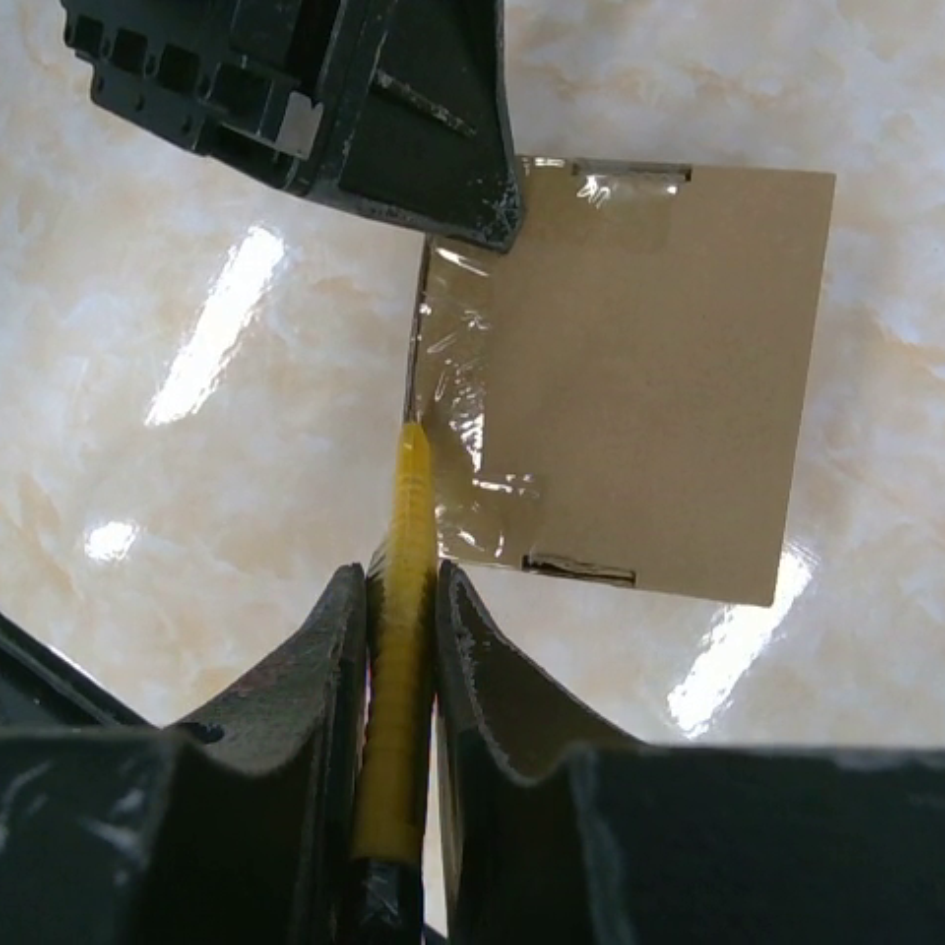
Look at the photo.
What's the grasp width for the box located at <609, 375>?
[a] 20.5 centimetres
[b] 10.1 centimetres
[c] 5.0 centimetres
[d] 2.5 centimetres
b
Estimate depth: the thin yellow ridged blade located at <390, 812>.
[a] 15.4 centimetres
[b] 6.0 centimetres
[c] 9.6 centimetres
c
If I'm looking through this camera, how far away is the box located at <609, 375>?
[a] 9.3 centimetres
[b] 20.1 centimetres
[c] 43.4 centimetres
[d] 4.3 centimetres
b
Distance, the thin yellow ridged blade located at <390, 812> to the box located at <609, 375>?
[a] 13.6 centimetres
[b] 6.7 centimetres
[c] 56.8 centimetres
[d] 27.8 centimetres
a
